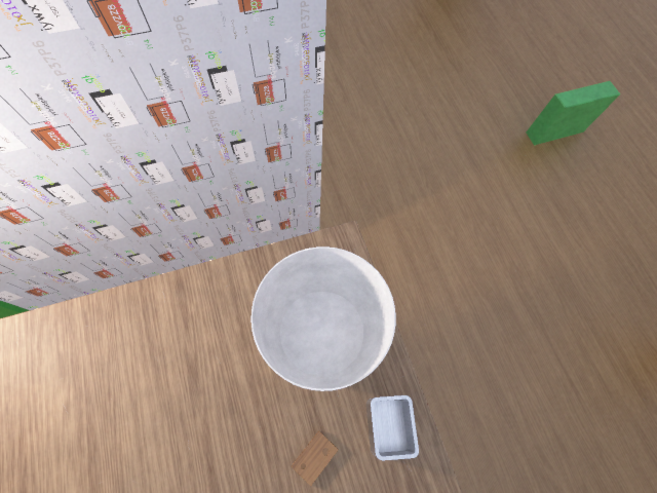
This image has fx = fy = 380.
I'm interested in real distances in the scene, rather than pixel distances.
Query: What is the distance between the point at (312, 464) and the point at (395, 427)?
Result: 16.5 centimeters.
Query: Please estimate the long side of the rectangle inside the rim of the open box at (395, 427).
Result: 8.7 centimeters.
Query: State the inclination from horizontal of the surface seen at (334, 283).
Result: 69 degrees.
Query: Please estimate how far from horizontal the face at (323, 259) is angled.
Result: 86 degrees.
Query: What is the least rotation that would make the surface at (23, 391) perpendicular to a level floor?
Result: 90 degrees.
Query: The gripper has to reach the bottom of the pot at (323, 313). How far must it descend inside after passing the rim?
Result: 16.4 centimeters.
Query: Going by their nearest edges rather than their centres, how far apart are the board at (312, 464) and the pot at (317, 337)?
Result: 8.4 centimeters.
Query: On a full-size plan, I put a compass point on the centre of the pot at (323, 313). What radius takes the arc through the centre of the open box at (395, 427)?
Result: 21.4 centimeters.
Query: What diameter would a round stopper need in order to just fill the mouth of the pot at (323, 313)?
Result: 23.3 centimeters.
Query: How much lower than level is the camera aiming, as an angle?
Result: 67 degrees.
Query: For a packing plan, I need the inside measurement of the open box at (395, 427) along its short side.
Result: 6.2 centimeters.
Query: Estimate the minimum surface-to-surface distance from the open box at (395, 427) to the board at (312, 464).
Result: 5.9 centimeters.
